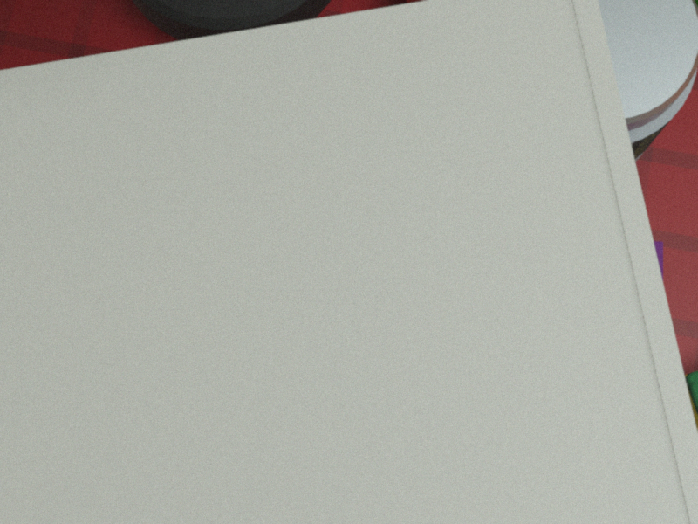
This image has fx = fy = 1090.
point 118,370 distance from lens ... 0.29 m
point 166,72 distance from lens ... 0.30 m
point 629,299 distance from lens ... 0.29 m
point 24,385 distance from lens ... 0.29 m
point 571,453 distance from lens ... 0.28 m
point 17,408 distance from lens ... 0.29 m
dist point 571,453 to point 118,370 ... 0.12 m
